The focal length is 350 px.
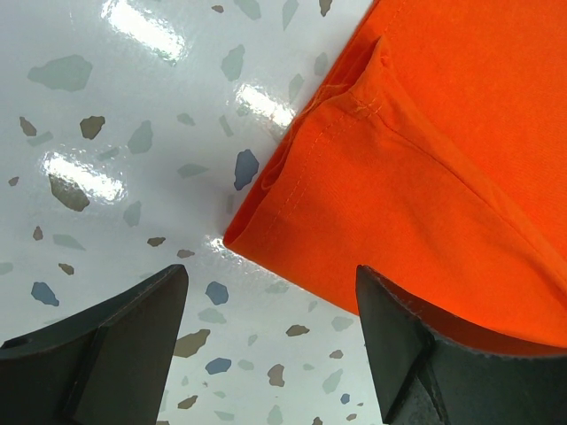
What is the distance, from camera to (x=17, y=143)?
0.496 feet

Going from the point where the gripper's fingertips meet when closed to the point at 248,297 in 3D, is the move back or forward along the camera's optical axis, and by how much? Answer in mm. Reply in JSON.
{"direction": "forward", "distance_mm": 57}

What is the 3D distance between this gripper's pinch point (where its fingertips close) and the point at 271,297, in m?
0.066

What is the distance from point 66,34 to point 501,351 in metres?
0.186

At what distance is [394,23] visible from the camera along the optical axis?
0.179 meters

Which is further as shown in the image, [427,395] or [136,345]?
[136,345]

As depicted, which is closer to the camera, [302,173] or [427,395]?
[427,395]

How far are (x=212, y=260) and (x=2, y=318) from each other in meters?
0.107

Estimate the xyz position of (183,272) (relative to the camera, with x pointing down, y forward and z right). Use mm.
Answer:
(24, 143, -44)

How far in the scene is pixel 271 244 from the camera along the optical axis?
19.4 cm

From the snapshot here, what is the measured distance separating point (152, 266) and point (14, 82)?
10.2cm

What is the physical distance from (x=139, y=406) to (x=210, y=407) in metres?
0.140

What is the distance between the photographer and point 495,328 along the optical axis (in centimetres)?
26.3

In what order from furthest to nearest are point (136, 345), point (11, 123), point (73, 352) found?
point (11, 123) > point (136, 345) > point (73, 352)

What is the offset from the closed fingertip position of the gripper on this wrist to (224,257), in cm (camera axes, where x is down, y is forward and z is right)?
(-0.1, 4.6, -2.8)

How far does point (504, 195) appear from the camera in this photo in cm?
23.0

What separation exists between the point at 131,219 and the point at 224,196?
4.8cm

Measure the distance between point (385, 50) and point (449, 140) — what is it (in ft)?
0.224

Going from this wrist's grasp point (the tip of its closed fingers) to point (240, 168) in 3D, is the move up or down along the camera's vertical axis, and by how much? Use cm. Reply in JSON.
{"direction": "up", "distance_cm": 4.9}

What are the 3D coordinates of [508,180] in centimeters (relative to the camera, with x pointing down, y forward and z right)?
(-2.4, 23.0, 14.8)

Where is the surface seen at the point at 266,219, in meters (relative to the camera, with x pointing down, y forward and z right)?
(0.002, 0.188, -0.013)

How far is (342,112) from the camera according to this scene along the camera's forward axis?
0.184 metres

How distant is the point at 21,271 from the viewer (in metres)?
0.167

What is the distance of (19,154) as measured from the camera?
15.3 centimetres

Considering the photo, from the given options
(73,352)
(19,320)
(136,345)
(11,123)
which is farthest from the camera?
(19,320)

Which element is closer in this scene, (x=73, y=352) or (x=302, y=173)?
(x=73, y=352)

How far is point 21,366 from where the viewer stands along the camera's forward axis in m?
0.055
